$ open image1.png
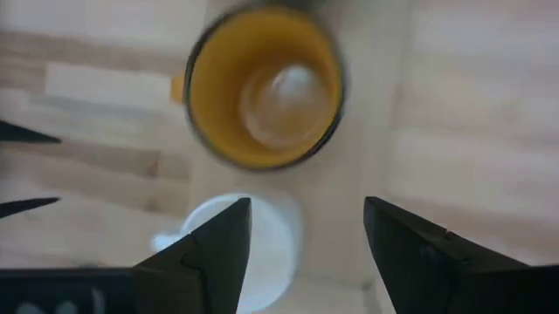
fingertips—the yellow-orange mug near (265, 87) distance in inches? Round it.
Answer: 8 inches
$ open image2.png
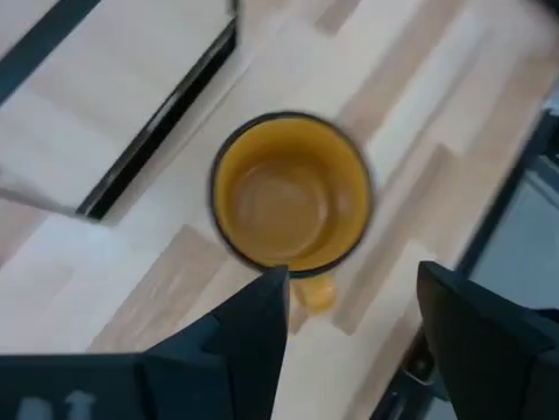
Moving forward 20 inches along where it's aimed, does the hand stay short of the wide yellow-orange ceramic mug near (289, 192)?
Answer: No
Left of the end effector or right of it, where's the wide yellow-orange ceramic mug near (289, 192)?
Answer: Left
